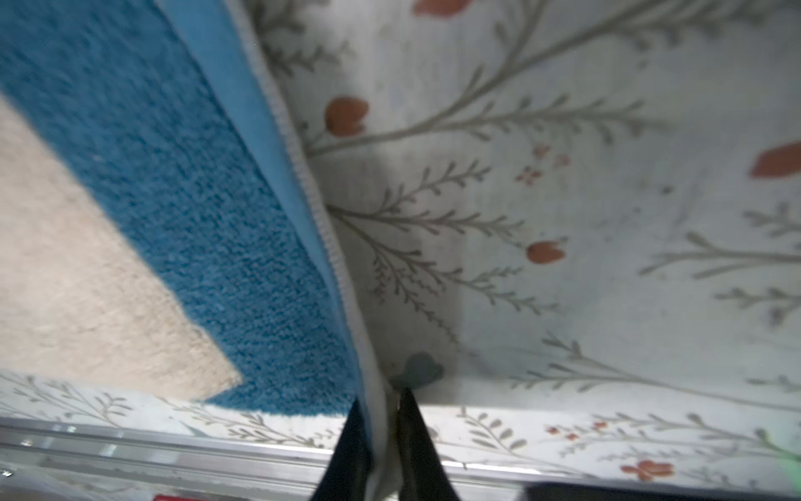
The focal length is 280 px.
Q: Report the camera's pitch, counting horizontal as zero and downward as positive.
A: ~55 deg
